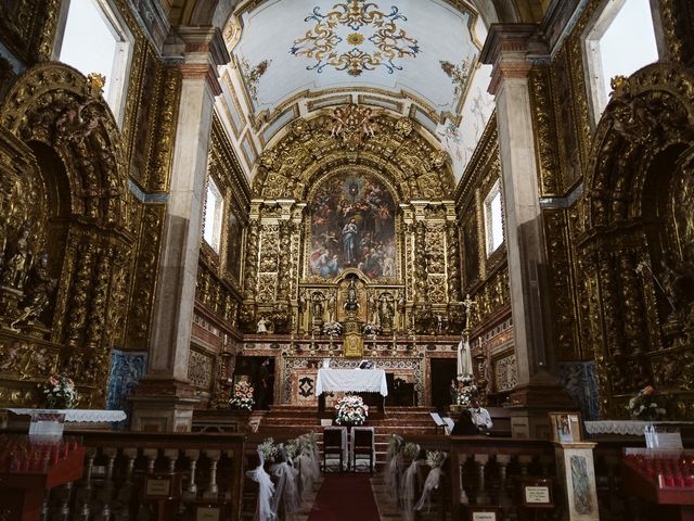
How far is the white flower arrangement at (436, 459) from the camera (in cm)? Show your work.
Opposite edges: (426, 456), (447, 456)
True span: about 22.4 cm
Apparent span = 447 - 426 = 21 px
Focal length: about 530 px
Depth = focal length * true span / apparent span = 530 * 22.4 / 21 = 565.3 cm
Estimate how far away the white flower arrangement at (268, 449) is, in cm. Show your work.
Opposite edges: (262, 458), (278, 443)
True span: about 25.9 cm
Apparent span = sqrt((278 - 262)^2 + (458 - 443)^2) = 22 px
Depth = focal length * true span / apparent span = 530 * 25.9 / 22 = 624.0 cm
